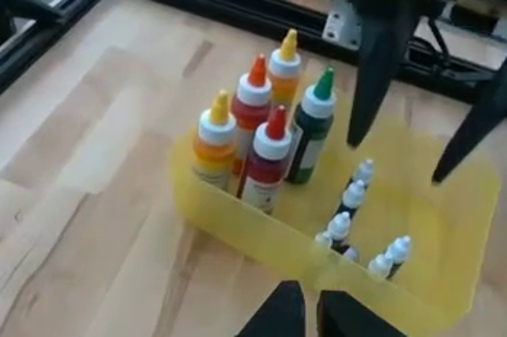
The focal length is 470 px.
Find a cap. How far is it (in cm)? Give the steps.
Position in the image: (273, 138)
Edges: (268, 160), (279, 106)
Span in pixels = sqrt((279 - 268)^2 + (160 - 106)^2) = 55 px
Real span: about 4.1 cm
Distance = focal length * real span / span in pixels = 470 * 4.1 / 55 = 35.0 cm
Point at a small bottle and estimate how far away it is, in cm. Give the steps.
Position in the image: (212, 144)
Edges: (193, 140), (233, 140)
Span in pixels = 233 - 193 = 40 px
Real span: about 3.0 cm
Distance = focal length * real span / span in pixels = 470 * 3.0 / 40 = 35.2 cm
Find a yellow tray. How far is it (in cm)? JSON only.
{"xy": [276, 237], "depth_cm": 35.9}
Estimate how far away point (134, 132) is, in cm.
45.9
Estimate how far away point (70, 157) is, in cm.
42.3
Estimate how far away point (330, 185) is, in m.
0.471
